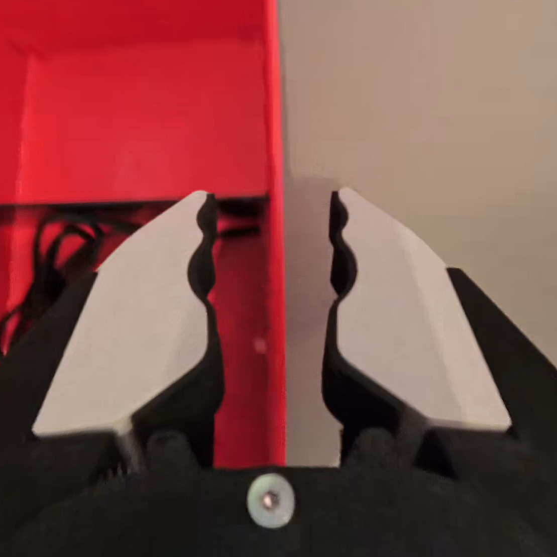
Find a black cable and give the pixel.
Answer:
(45,274)

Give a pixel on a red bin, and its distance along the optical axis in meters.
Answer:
(134, 112), 0.276 meters

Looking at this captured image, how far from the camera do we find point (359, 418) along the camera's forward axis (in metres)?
0.078

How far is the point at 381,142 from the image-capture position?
0.866 feet

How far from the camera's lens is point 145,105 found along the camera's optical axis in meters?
0.275

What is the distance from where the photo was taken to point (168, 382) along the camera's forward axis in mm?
72

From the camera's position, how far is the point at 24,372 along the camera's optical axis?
0.241ft

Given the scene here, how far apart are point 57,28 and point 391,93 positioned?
0.765 feet

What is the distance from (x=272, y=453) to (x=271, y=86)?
16.3 cm

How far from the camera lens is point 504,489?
60mm

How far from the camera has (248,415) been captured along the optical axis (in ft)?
0.892

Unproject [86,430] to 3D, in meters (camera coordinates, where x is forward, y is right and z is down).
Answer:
(0.066, -0.029, 0.022)

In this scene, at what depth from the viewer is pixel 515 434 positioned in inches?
2.60

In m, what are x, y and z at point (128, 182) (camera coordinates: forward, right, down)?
(0.277, -0.105, -0.070)
